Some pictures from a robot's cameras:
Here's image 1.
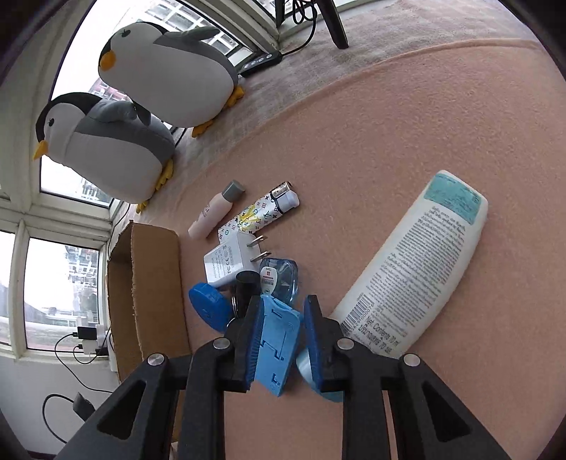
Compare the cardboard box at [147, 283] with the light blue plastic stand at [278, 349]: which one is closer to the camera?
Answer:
The light blue plastic stand.
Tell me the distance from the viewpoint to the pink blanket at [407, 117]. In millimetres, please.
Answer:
119 mm.
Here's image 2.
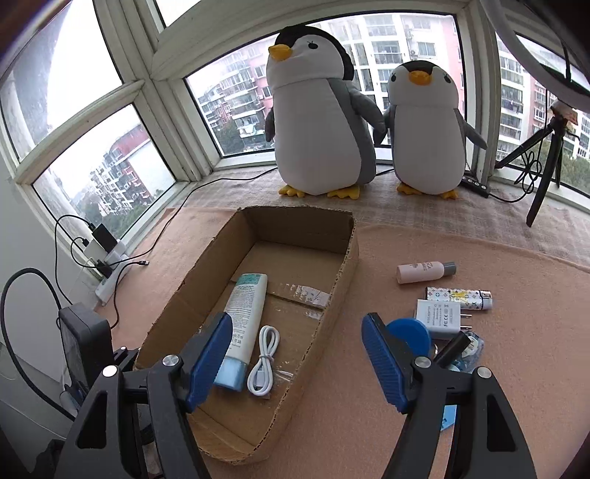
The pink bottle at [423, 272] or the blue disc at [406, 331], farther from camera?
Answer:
The pink bottle.
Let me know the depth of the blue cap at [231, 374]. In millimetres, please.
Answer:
186 mm.
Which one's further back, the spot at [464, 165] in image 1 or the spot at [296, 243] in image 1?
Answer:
The spot at [296, 243] in image 1.
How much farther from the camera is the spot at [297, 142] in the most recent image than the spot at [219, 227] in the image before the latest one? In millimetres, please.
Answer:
116 mm.
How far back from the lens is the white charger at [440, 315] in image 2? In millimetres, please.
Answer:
177 mm.
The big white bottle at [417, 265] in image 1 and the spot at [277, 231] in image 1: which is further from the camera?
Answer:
The spot at [277, 231] in image 1.
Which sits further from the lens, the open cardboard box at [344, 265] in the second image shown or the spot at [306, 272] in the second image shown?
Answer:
The spot at [306, 272] in the second image shown.
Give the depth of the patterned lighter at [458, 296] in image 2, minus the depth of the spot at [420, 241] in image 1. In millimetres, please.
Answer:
104 mm.
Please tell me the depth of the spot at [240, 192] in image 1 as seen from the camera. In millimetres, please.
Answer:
192 mm.
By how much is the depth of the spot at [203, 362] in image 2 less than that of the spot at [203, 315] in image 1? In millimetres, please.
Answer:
103 mm.
